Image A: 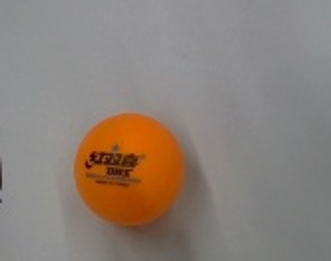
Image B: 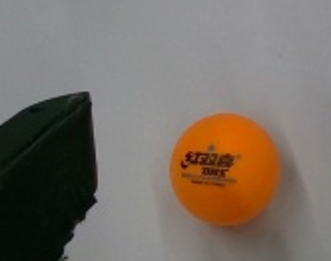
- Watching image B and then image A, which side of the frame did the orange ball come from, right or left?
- Right
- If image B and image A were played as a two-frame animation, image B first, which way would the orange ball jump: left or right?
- Left
